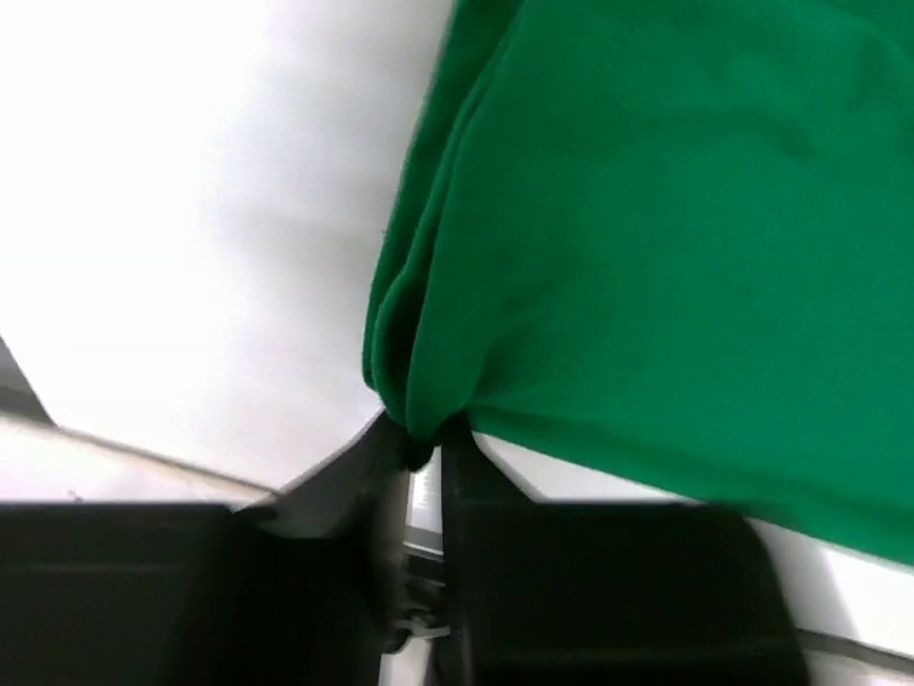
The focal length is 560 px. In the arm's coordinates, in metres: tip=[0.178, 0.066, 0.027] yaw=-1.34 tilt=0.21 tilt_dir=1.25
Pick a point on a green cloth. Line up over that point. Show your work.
Green cloth: pixel (646, 267)
Going straight down, the gripper lands at: (441, 354)
Offset right in the image ~ 0.049 m
Offset up in the image ~ 0.039 m
Image right, in the arm's axes = (cos(yaw), sin(yaw)) = (cos(-1.34), sin(-1.34)) = (0.229, -0.973)
Image up, in the arm's axes = (-sin(yaw), cos(yaw)) = (0.973, 0.229)
Move = offset right * image right + offset up * image up = 0.049 * (0.229, -0.973) + 0.039 * (0.973, 0.229) = (0.049, -0.039) m
Target = tip + move = (0.178, 0.066) + (0.049, -0.039) = (0.227, 0.027) m
Distance to move = sqrt(0.049**2 + (-0.039)**2) = 0.063 m
Already lined up (within 0.02 m)? 0.063 >= 0.02, so no
